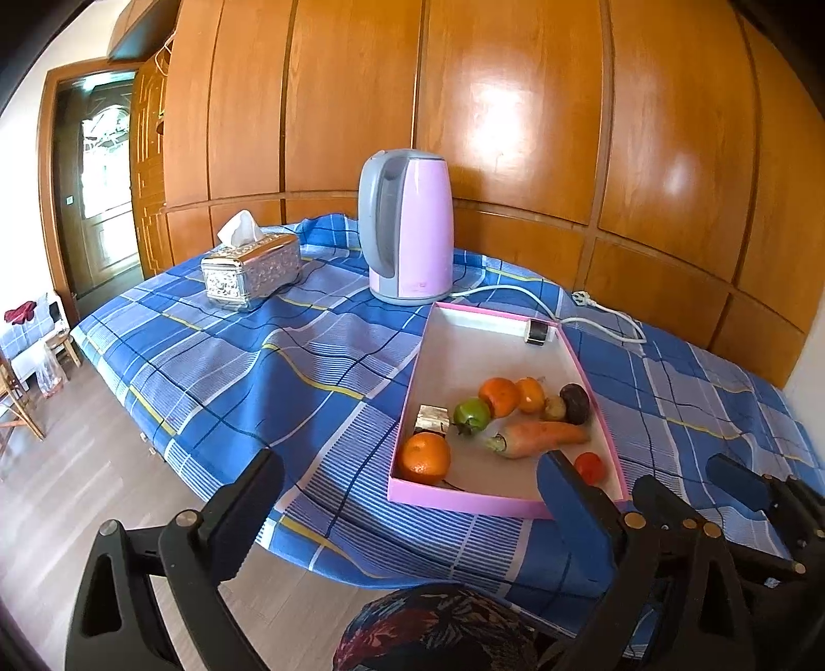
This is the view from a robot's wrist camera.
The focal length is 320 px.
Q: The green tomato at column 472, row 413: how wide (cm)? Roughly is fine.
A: ~3 centimeters
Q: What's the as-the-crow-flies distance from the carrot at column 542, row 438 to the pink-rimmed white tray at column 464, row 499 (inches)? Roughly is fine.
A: ~4 inches
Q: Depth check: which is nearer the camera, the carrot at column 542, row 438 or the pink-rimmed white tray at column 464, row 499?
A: the pink-rimmed white tray
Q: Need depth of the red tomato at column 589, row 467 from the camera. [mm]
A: ~223 millimeters
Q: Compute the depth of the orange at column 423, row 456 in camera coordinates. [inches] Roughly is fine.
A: ~9 inches
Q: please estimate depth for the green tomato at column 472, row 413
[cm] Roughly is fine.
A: ~26 centimeters
